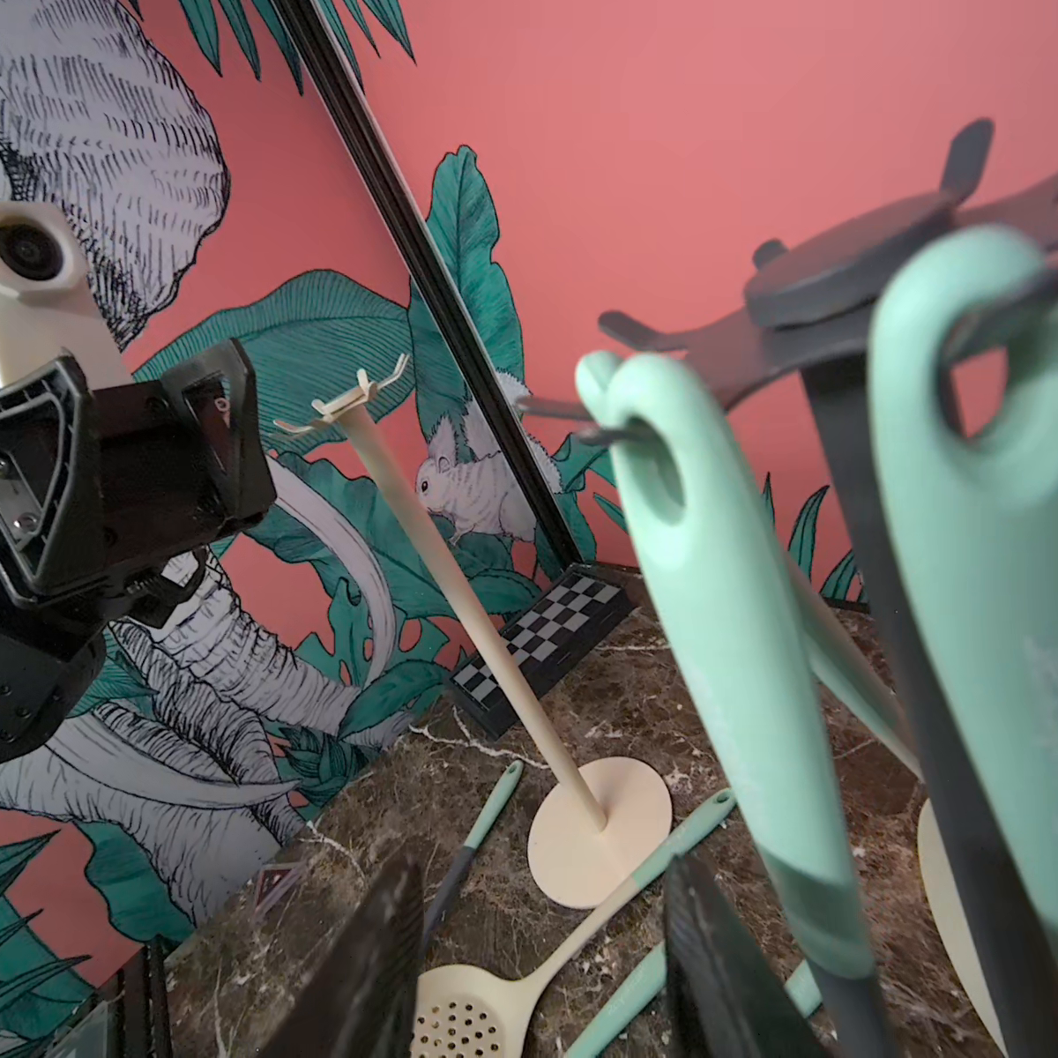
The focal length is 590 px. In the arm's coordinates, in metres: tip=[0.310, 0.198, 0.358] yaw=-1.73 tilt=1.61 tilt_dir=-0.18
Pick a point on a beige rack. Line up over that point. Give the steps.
Beige rack: pixel (475, 623)
Spot straight below the gripper: below the image
Offset right in the image ≈ -0.100 m
Offset up in the image ≈ 0.310 m
Image right, in the arm's axes = (cos(yaw), sin(yaw)) = (cos(-1.73), sin(-1.73)) = (-0.159, -0.987)
Image up, in the arm's axes = (-sin(yaw), cos(yaw)) = (0.987, -0.159)
Move = offset right × image right + offset up × image up = -0.100 × (-0.159, -0.987) + 0.310 × (0.987, -0.159) = (0.322, 0.049) m
Goal = tip + move = (0.310, 0.198) + (0.322, 0.049) = (0.632, 0.247) m
Length of the move = √(0.322² + 0.049²) = 0.326 m
Lined up before moving (within 0.02 m)? 0.326 ≥ 0.02, so no
